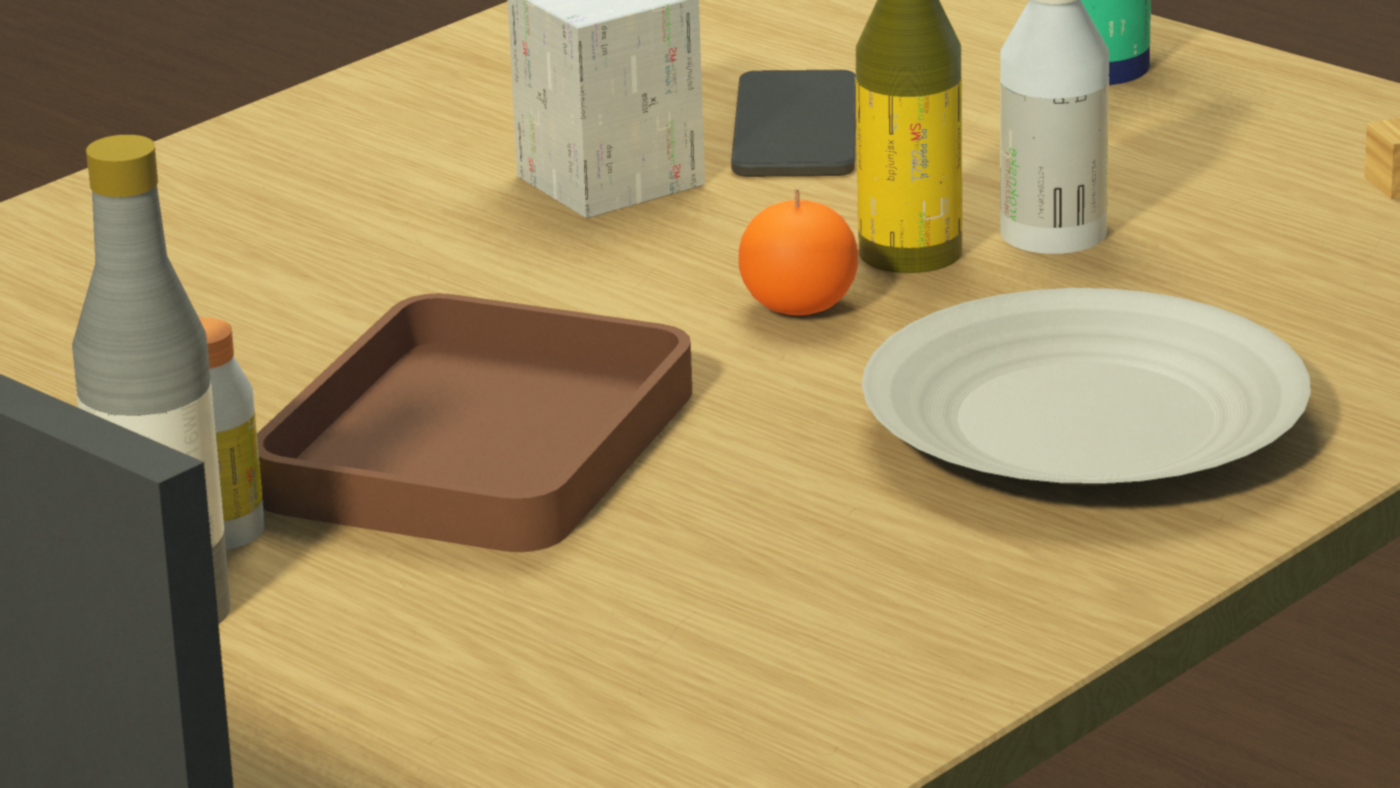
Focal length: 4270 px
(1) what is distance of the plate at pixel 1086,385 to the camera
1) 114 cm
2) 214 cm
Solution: 2
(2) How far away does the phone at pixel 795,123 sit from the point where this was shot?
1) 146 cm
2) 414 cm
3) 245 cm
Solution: 3
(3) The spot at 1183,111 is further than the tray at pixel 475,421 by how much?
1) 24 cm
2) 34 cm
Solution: 2
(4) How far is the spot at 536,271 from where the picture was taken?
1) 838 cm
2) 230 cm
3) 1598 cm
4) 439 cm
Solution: 2
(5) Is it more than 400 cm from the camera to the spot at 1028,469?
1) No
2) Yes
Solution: 1
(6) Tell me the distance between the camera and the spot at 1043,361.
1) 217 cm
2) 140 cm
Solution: 1
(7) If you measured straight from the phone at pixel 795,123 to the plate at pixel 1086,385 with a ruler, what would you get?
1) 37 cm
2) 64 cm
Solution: 1
